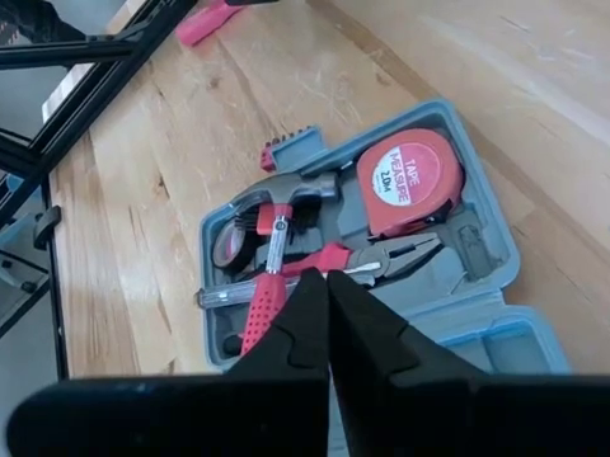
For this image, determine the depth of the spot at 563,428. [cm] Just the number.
3.7
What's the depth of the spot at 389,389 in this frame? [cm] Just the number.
5.9
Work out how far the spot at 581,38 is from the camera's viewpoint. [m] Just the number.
0.242
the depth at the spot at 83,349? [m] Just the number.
0.401
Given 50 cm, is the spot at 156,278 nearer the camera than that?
Yes.
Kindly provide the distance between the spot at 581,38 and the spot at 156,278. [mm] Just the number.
359
